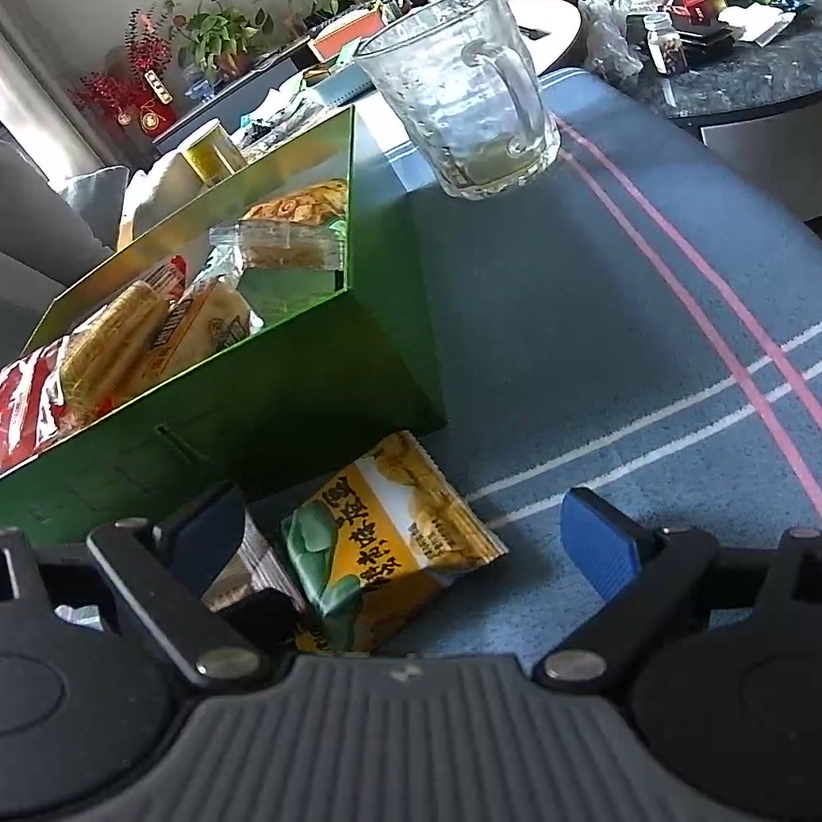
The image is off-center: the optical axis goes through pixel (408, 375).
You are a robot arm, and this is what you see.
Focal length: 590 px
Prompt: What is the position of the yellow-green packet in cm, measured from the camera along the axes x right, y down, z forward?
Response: (-0.5, 5.5, 17.3)

